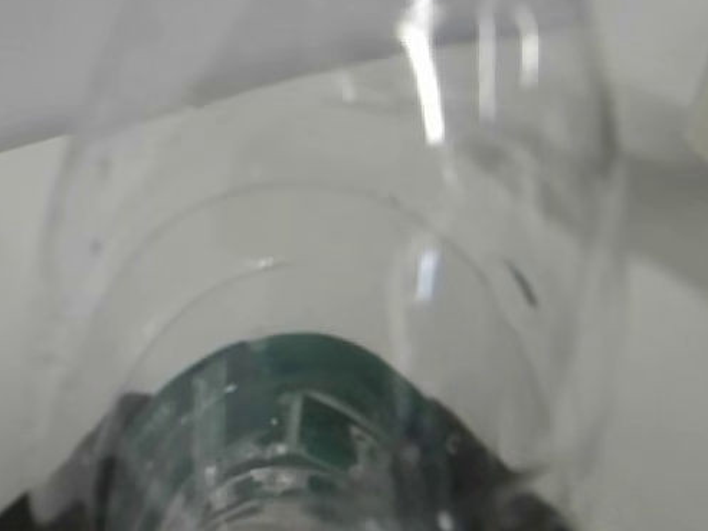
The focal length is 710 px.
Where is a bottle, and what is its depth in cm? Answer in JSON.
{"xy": [333, 255], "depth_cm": 26.9}
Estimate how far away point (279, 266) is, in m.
0.262
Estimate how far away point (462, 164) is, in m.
0.332
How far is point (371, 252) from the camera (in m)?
0.273
